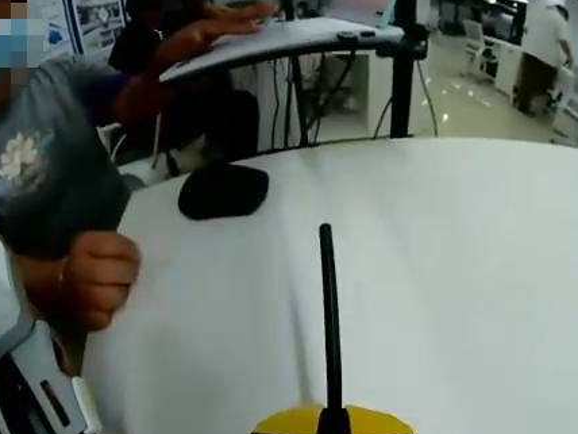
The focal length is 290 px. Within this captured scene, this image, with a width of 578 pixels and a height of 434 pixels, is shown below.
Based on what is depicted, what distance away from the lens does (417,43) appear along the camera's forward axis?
308 millimetres

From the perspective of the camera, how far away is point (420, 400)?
5.11 inches

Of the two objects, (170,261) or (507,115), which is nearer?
(170,261)

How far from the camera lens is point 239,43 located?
0.292m

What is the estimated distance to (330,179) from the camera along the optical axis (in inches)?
11.80

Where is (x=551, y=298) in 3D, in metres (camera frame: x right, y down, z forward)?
(0.219, 0.057, 0.157)

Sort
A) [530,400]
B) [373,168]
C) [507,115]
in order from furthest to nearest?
[507,115] → [373,168] → [530,400]

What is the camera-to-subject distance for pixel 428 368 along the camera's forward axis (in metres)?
0.144

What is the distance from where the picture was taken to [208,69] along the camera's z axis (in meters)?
0.257

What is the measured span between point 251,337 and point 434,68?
436.7 cm

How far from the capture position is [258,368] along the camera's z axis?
0.163m

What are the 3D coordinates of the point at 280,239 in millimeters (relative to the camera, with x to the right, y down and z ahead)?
(-7, 19, 243)

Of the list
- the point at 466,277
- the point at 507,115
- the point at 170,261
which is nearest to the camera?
the point at 466,277

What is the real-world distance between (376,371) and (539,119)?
11.695 ft

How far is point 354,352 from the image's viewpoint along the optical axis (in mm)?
161

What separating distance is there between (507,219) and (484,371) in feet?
0.547

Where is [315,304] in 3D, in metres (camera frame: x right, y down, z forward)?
(0.018, 0.061, 0.192)

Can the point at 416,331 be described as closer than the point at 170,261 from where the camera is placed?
Yes

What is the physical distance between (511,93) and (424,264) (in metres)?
3.628

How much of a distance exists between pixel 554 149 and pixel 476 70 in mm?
3835

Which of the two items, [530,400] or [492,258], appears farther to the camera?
[492,258]

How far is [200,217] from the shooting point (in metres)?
0.277

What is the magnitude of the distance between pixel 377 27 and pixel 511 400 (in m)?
0.355
